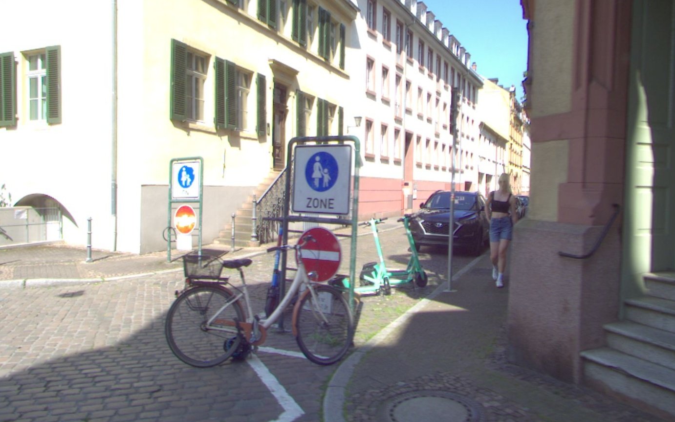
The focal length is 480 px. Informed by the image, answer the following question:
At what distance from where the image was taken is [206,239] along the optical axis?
41.6 ft

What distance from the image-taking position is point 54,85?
458 inches

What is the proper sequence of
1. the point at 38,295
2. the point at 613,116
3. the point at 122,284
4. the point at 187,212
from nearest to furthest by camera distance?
the point at 613,116 → the point at 38,295 → the point at 122,284 → the point at 187,212

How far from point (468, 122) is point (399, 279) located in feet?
122

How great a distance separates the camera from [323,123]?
62.7 feet

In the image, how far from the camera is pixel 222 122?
13.1m

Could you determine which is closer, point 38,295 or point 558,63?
point 558,63

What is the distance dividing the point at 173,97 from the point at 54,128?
10.7 ft

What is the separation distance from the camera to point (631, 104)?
3653 mm

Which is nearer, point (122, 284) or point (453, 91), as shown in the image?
point (453, 91)

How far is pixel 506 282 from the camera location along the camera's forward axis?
8.42 m

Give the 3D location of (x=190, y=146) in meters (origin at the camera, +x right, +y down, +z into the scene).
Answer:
(-3.73, -1.55, 11.98)

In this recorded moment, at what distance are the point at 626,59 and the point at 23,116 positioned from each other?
44.5ft

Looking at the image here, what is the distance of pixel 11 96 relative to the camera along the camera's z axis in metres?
12.2

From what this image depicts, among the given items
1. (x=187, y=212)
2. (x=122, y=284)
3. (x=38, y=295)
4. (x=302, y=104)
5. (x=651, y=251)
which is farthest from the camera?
(x=302, y=104)

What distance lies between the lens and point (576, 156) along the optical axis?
3.71m

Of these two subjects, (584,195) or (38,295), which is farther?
(38,295)

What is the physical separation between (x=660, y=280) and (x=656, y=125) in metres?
1.14

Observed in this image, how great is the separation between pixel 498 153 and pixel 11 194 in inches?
2098

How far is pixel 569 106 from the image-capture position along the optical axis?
3.79 meters

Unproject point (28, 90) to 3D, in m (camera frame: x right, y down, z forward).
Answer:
(-8.16, -3.04, 12.29)

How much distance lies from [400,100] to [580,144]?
2464cm

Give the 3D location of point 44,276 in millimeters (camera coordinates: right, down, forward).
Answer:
(-5115, 1095, 8222)
